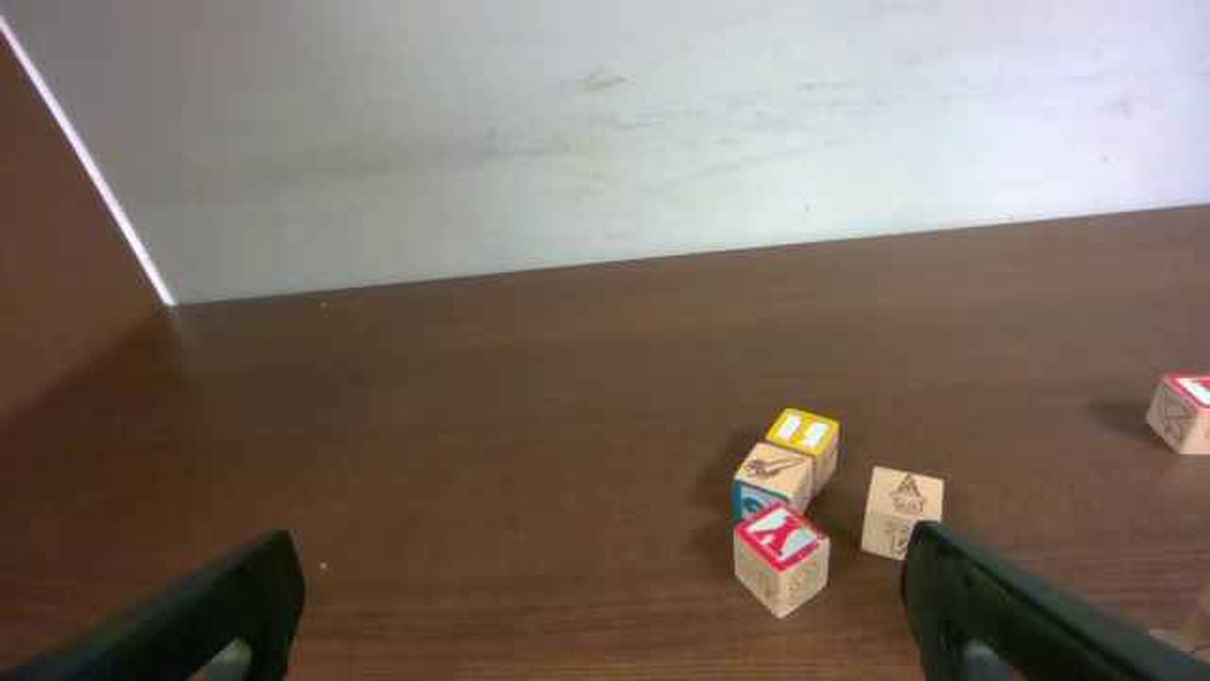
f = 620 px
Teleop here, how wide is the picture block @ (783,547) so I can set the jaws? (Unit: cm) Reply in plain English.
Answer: Something like 4.5 centimeters.
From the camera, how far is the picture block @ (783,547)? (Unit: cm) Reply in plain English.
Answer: I'd estimate 26.1 centimeters.
